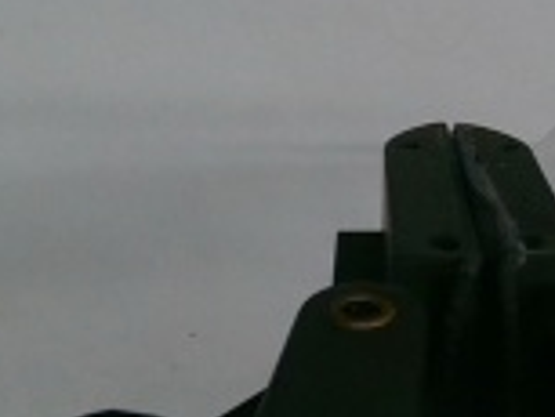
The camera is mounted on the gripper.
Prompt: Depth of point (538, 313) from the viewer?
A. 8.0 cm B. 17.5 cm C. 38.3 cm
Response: A

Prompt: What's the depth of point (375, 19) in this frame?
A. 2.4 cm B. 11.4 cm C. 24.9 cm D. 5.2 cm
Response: C

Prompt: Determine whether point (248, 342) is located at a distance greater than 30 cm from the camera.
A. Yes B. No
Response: B

